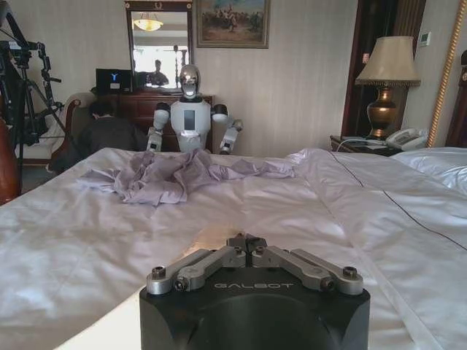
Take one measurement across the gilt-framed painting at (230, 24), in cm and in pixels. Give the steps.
True size ~ 78.1 cm
Opposite edges: (198, 24), (268, 24)
Size in the image = 268 - 198 = 70 px
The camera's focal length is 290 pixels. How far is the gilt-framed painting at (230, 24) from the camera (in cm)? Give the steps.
Distance from the camera = focal length * true size / size in the image = 290 * 78.1 / 70 = 323.6 cm
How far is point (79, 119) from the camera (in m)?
2.71
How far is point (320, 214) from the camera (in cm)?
84.7
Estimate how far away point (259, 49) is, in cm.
322.4
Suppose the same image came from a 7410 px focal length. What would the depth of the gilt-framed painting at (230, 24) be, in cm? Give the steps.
Distance from the camera = focal length * true size / size in the image = 7410 * 78.1 / 70 = 8267.4 cm
